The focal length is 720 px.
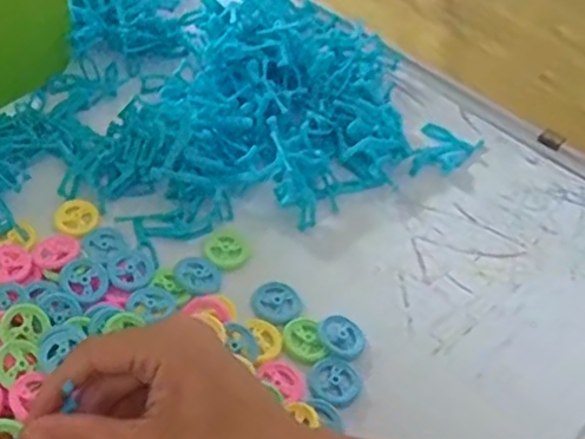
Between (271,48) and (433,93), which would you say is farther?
(433,93)

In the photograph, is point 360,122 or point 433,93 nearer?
point 360,122

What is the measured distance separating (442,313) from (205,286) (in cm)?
14.8

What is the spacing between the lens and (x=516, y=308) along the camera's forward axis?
483mm

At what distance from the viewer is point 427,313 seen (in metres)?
0.47

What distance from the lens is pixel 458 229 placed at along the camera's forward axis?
0.52 metres

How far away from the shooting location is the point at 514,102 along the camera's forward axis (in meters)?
1.51

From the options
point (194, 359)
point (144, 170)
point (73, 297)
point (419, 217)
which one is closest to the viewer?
point (194, 359)

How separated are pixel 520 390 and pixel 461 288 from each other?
78 millimetres

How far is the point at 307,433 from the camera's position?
31.3 centimetres

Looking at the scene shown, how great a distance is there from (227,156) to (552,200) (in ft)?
0.75

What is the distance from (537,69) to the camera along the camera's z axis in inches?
58.68

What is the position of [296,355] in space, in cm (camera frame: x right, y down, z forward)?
(0.1, 8.1, 42.5)

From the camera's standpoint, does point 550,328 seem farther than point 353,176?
No

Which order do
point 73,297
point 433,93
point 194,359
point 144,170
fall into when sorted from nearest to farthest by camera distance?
point 194,359 < point 73,297 < point 144,170 < point 433,93

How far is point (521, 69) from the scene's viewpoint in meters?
1.49

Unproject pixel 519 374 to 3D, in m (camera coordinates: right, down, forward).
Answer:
(0.127, 0.091, 0.437)

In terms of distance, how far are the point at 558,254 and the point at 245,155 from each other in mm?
216

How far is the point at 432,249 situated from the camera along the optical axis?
0.50 meters

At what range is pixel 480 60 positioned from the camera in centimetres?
150.3

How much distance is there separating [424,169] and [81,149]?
241 millimetres

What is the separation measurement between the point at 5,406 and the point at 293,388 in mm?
162

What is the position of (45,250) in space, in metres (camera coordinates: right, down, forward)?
(-0.155, 0.019, 0.431)
